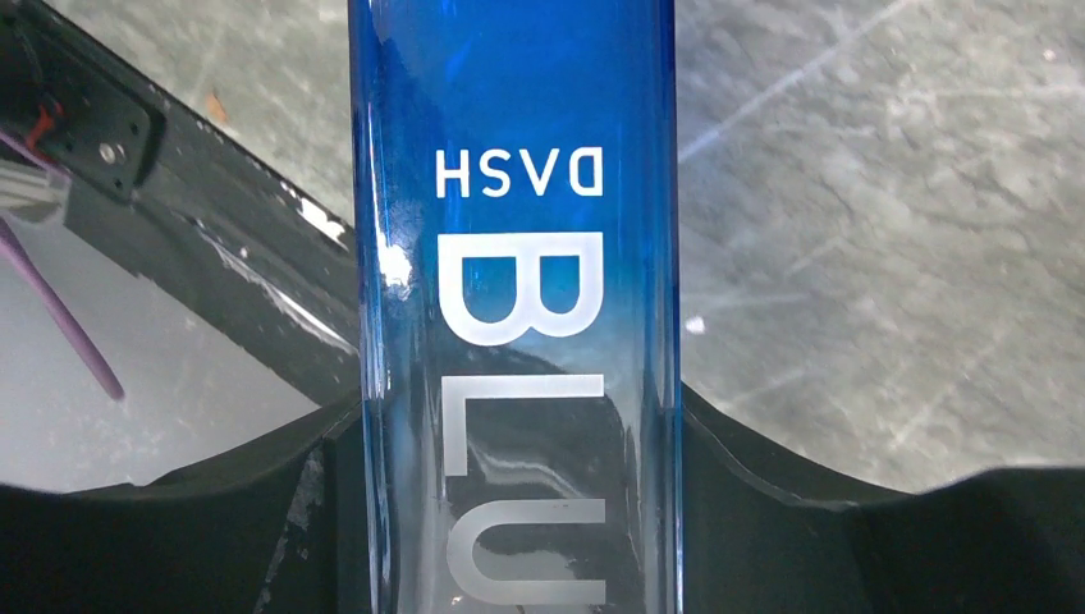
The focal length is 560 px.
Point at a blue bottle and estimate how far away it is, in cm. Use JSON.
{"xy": [517, 223], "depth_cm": 10.0}
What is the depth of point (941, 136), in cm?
24.0
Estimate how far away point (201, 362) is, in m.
0.384
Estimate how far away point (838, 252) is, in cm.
26.4
